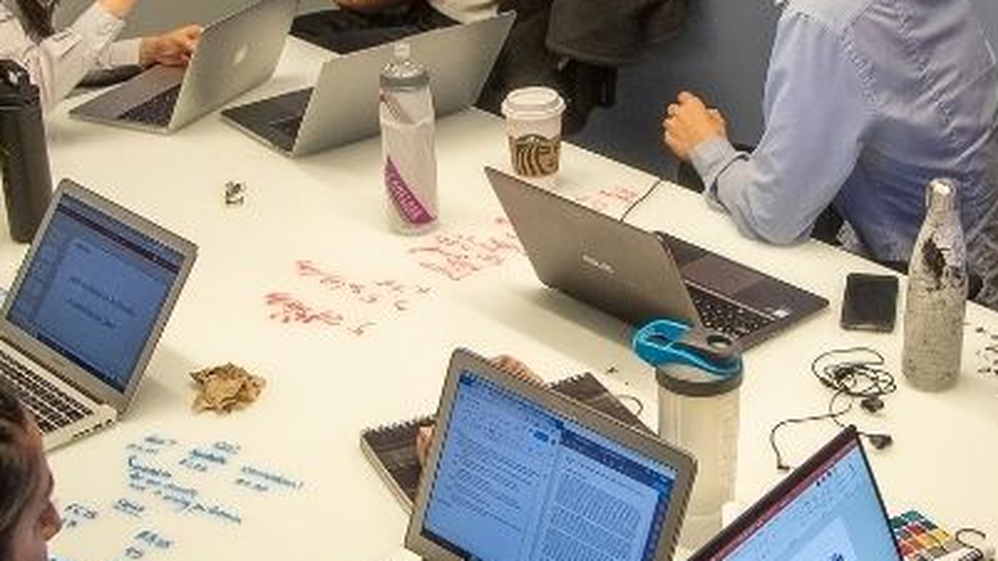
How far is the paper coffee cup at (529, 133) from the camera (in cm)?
280.7
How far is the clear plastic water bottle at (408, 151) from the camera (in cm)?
266.4
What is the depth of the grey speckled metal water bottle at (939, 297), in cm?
215.8
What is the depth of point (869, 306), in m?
2.382
